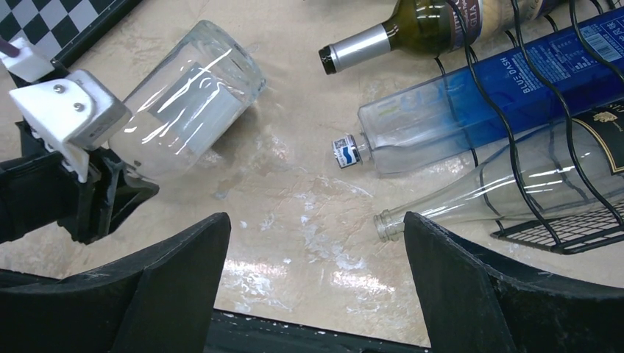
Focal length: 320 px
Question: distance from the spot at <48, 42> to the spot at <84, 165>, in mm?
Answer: Roughly 351 millimeters in a straight line.

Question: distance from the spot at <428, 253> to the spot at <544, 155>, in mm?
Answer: Roughly 236 millimeters in a straight line.

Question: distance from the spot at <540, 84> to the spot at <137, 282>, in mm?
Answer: Roughly 314 millimeters in a straight line.

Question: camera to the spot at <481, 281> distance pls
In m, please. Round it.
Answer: I'd say 0.08 meters.

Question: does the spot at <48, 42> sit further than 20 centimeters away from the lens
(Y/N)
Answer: Y

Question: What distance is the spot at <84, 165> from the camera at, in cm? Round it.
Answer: Approximately 23 centimeters.

